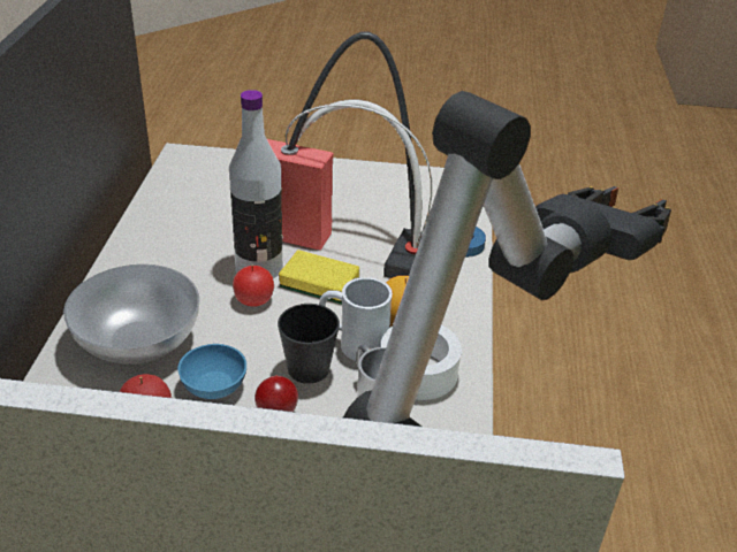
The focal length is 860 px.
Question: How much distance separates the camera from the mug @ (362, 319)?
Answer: 116.7 cm

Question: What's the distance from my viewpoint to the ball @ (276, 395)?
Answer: 108.8 cm

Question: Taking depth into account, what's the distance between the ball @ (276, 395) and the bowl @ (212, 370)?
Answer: 13.8 cm

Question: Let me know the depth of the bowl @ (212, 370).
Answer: 118.2 cm

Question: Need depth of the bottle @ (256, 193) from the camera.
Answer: 124.8 cm

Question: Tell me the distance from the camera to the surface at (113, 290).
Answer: 125.9 cm

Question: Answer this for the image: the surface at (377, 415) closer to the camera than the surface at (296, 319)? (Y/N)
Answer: Y

